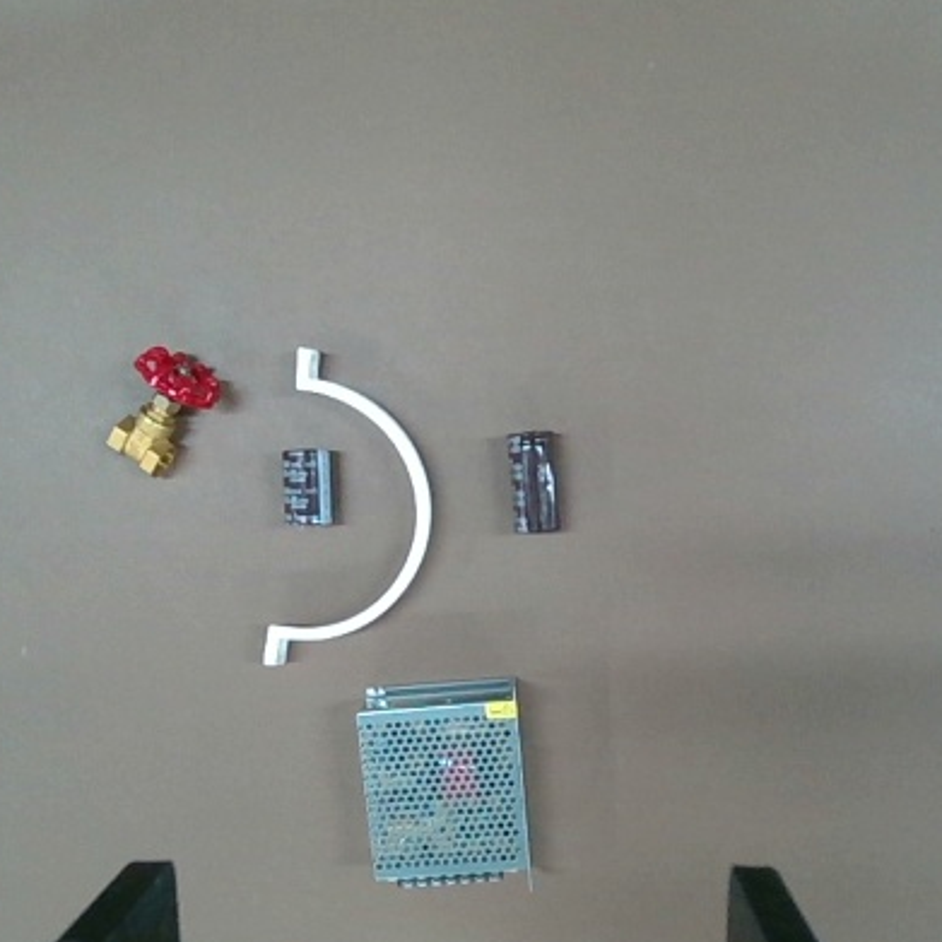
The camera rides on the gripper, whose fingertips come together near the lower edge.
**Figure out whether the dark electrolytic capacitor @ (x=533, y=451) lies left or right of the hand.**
right

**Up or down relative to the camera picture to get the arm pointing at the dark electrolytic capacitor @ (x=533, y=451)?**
up

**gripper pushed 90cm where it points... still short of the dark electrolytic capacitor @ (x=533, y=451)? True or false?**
False

